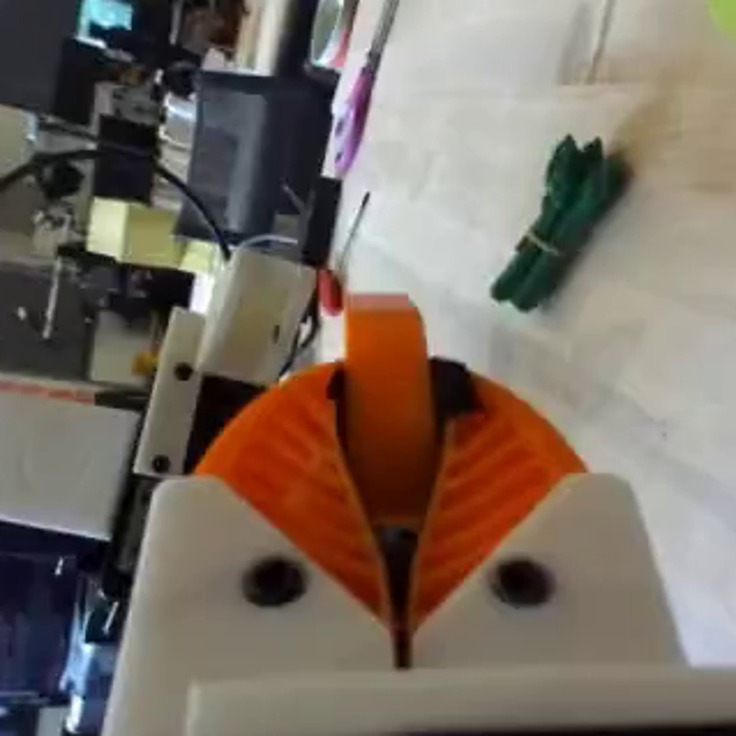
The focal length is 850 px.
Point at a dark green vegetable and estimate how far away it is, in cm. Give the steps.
Position in the image: (559, 220)
Edge pixels: (524, 311), (601, 140)
Apparent size = √((601 - 524)² + (311 - 140)²) = 188 px
Actual size ≈ 9.2 cm
Distance = focal length · actual size / apparent size = 850 · 9.2 / 188 = 41.6 cm
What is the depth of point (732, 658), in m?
0.285
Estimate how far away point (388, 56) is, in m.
0.827
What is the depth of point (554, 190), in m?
0.406
